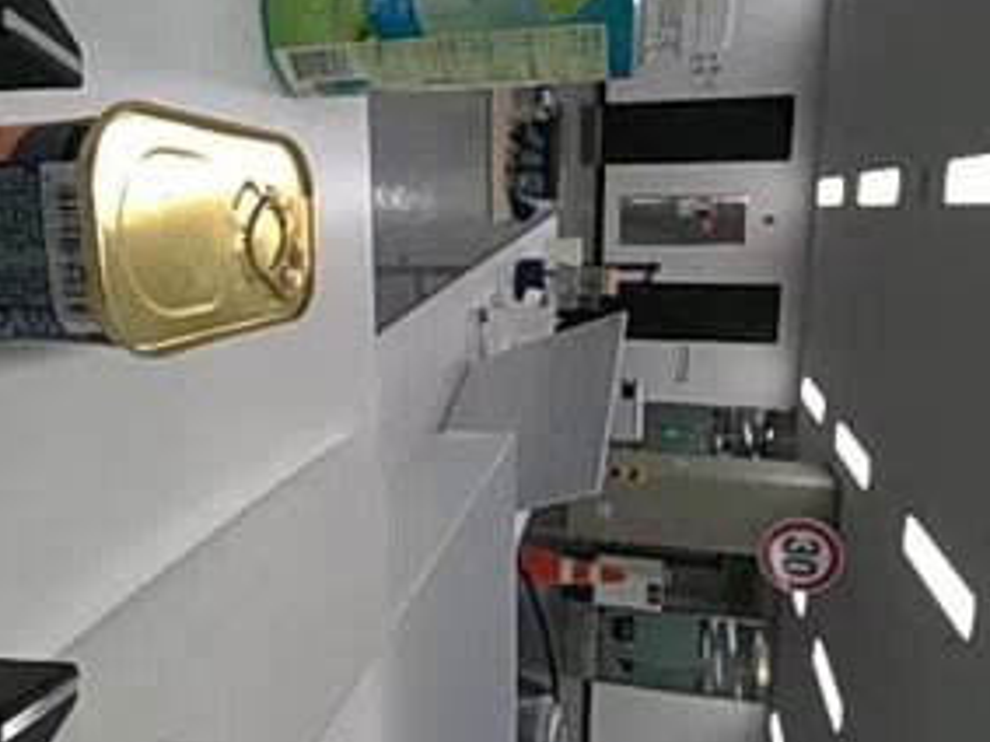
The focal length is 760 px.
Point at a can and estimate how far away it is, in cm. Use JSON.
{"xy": [120, 229], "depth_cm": 16.0}
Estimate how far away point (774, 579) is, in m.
4.492
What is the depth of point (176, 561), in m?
0.265
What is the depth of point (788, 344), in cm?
1013.5
